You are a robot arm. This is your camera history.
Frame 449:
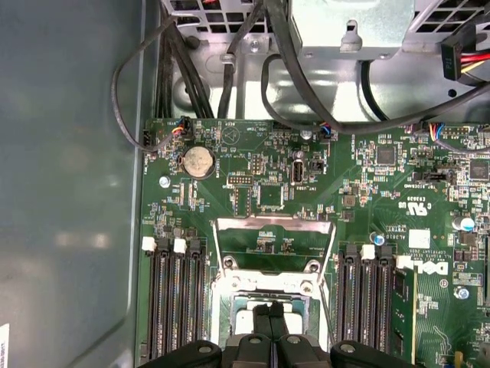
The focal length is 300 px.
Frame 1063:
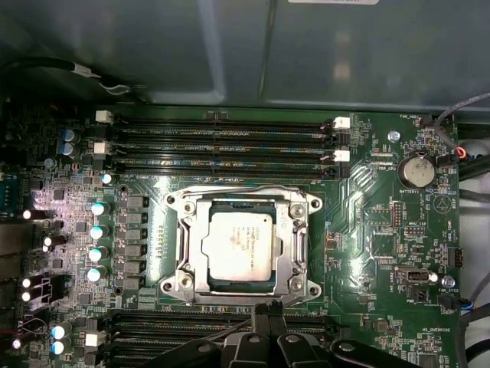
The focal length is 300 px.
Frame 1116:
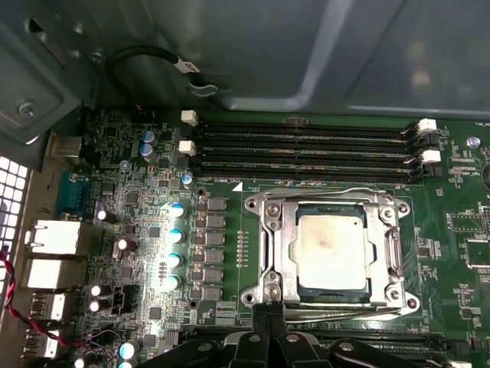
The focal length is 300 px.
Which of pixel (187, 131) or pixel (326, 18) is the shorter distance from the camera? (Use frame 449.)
Pixel (326, 18).
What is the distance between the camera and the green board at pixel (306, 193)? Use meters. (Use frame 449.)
0.200 m.
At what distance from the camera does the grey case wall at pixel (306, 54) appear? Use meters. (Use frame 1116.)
0.156 m.
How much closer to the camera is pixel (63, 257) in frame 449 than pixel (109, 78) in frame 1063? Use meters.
0.039 m.
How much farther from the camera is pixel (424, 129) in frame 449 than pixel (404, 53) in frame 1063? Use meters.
0.050 m.
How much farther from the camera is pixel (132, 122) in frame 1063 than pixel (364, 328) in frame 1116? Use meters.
0.028 m.
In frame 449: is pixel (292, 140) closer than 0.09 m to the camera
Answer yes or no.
No.
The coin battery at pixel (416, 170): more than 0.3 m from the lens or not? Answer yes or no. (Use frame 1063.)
No.
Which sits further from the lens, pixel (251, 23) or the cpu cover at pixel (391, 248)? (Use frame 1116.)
The cpu cover at pixel (391, 248).
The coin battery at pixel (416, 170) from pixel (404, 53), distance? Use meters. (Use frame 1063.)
0.088 m.
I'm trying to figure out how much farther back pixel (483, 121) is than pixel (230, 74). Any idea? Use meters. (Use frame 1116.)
0.029 m.
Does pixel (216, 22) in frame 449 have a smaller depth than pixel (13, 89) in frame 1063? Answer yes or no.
No.
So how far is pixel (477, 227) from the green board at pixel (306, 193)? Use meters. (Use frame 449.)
0.109 m.
